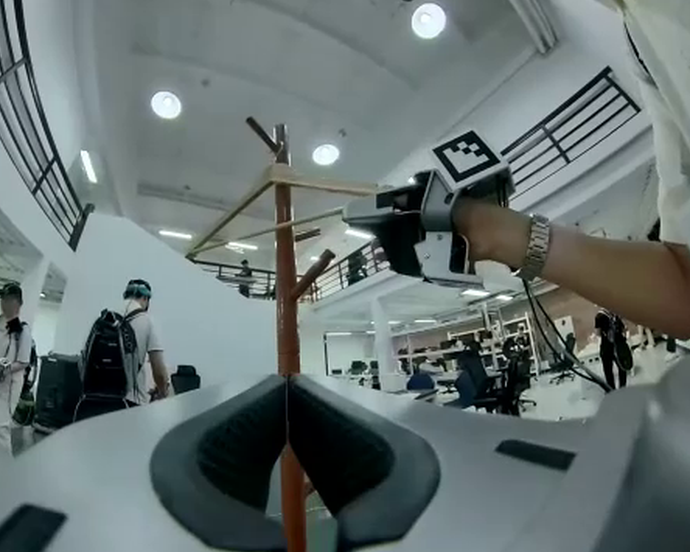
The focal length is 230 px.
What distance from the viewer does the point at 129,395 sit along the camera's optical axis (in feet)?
3.050

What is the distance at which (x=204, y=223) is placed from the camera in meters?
6.987

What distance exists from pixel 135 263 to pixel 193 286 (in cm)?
120.2

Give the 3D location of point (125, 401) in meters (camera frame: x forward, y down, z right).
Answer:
(0.871, 0.757, -1.183)

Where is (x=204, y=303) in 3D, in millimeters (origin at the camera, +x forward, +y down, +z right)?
(3953, 578, -2664)

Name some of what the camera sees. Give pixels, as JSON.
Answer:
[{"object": "metal wristwatch", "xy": [538, 246]}]

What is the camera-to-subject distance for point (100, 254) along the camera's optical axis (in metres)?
2.751

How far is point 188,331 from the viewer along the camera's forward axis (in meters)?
3.586

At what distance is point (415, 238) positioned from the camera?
281mm

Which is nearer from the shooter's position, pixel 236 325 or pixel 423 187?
pixel 423 187

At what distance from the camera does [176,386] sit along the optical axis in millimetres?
3032

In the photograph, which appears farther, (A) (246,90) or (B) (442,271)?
(A) (246,90)

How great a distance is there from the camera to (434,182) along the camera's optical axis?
0.236m

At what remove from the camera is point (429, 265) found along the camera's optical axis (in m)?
0.241

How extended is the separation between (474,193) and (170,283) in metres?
4.742

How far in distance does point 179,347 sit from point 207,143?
4.636m

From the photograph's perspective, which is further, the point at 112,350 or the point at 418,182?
the point at 112,350

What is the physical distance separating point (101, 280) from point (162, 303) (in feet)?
3.922
